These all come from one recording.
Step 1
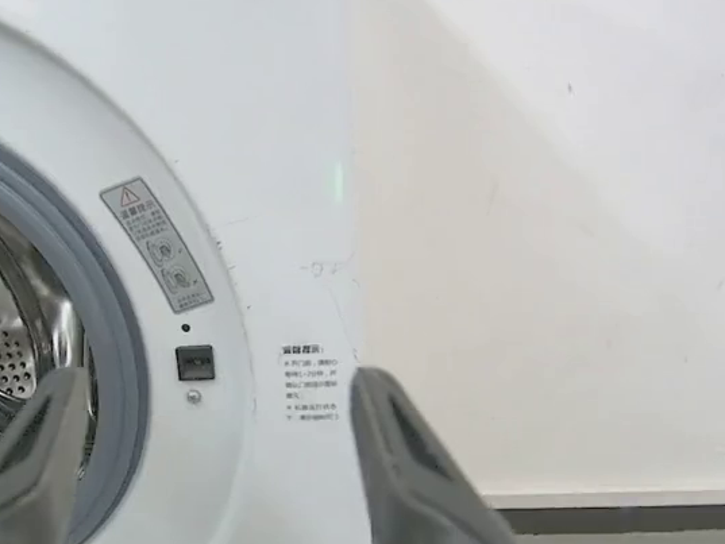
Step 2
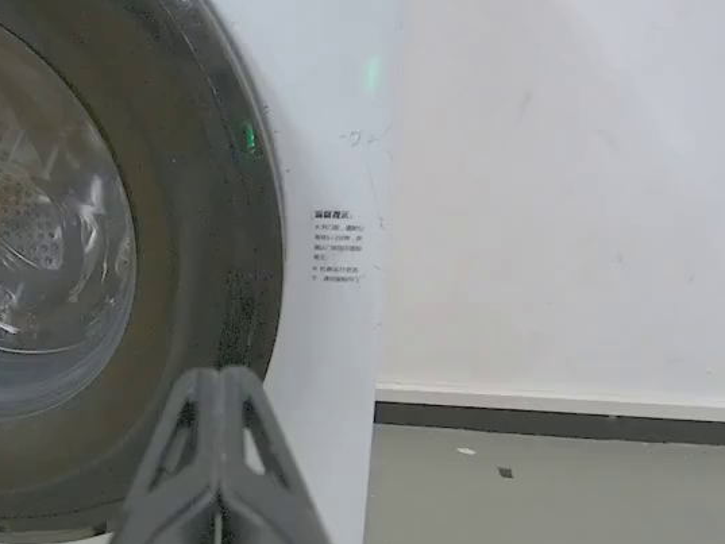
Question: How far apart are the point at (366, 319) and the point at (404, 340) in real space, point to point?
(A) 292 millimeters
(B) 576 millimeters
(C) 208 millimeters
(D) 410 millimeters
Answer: B

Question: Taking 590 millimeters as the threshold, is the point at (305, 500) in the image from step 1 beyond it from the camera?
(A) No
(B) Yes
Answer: A

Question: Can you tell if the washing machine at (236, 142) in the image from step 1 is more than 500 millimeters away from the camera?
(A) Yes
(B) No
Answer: B

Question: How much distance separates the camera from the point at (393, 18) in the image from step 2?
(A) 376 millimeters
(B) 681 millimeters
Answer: A

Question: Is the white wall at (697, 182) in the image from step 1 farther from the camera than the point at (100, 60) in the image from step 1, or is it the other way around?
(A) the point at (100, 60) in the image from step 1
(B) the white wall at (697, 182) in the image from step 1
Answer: B

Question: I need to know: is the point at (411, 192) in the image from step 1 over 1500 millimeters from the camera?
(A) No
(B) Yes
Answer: A

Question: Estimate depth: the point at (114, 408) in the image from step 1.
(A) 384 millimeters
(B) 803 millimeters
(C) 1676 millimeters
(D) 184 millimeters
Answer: A

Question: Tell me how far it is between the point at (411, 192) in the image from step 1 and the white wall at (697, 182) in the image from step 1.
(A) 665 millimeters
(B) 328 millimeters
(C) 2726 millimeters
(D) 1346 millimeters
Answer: B

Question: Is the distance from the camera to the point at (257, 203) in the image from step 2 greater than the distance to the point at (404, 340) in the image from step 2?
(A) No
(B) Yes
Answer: A

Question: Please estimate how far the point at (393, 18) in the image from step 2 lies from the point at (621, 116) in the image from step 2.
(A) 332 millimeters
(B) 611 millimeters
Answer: B

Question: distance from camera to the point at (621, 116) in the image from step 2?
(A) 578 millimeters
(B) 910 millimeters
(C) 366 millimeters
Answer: B

